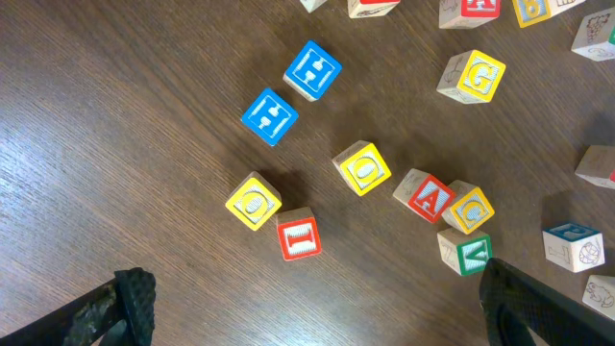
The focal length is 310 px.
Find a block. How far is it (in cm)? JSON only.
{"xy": [255, 200], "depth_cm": 22.9}
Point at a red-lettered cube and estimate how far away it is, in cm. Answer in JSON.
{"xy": [421, 191], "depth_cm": 24.3}
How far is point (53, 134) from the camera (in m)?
0.234
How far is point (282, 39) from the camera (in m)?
0.242
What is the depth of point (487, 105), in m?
0.270
